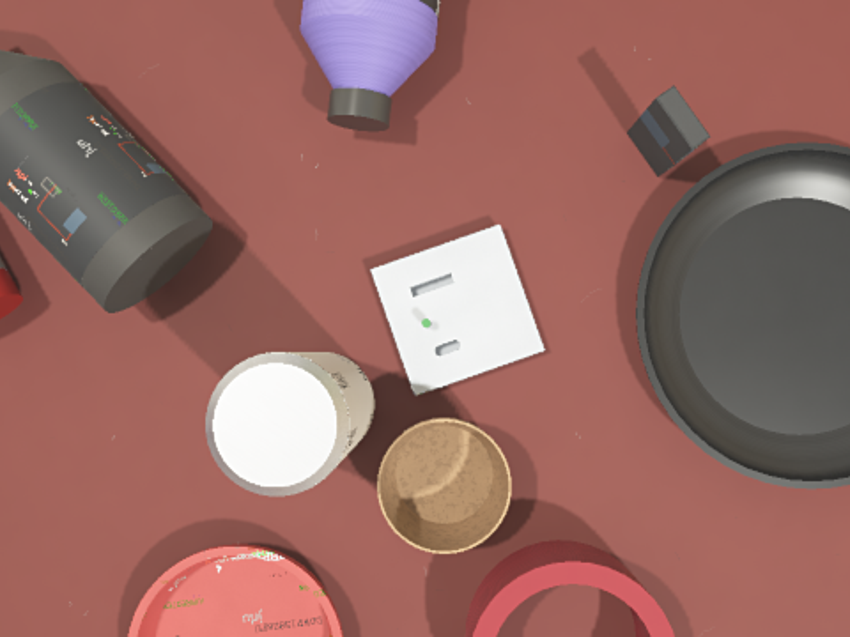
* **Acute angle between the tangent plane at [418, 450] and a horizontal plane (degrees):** 1°
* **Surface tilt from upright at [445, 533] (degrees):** 10°
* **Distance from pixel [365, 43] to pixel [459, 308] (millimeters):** 134 millimeters
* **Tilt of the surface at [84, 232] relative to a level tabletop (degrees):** 17°
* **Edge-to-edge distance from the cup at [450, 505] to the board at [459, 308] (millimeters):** 14 millimeters
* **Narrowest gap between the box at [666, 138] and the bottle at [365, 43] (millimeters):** 104 millimeters
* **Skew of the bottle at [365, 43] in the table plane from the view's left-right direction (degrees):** 84°
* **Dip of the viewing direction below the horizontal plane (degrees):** 88°
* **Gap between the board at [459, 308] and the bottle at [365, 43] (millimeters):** 62 millimeters
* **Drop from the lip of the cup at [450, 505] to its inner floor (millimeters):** 41 millimeters
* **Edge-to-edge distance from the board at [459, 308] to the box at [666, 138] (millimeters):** 82 millimeters
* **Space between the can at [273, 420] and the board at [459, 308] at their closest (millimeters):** 20 millimeters
